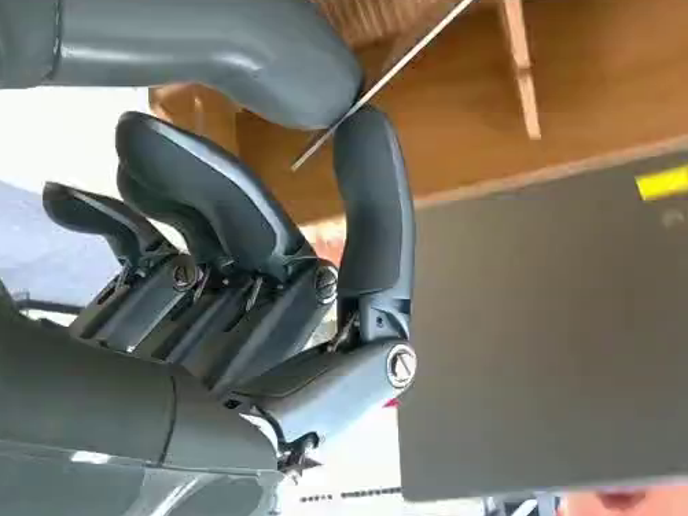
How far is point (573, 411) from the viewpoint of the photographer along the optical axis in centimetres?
27.4

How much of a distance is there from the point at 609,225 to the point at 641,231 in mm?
16

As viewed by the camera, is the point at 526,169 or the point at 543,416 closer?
the point at 526,169

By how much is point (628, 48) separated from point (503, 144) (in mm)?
49

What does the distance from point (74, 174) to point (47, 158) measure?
31 millimetres

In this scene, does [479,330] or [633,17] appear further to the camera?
[479,330]

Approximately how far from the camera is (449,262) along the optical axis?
34.1 centimetres

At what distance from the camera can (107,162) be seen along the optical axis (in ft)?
1.43

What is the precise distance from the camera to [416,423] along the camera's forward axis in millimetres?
306

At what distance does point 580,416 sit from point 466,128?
0.507 feet

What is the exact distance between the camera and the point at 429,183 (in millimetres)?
196

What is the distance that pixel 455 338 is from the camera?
12.52 inches

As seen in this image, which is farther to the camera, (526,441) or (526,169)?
(526,441)

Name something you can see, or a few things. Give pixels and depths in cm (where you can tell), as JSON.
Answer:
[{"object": "box", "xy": [629, 66], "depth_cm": 18.1}, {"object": "thin card", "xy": [420, 45]}]

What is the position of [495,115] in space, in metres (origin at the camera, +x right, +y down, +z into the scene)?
(0.050, -0.047, 0.193)

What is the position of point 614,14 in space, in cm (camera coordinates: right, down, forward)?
(8.7, -7.9, 18.7)

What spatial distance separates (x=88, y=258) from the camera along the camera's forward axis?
9.563ft

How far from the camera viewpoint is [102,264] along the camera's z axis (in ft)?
9.90
